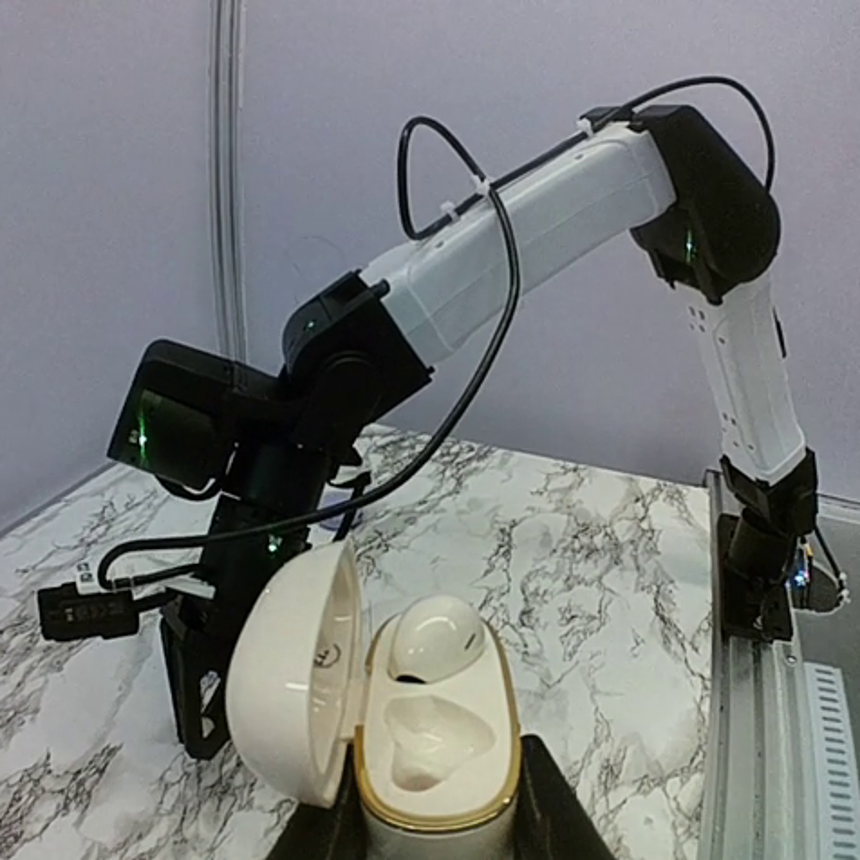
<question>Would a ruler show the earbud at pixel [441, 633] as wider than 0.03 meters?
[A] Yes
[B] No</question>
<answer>[B] No</answer>
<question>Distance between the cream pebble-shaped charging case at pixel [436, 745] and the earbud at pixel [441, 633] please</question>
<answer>0.020 meters.</answer>
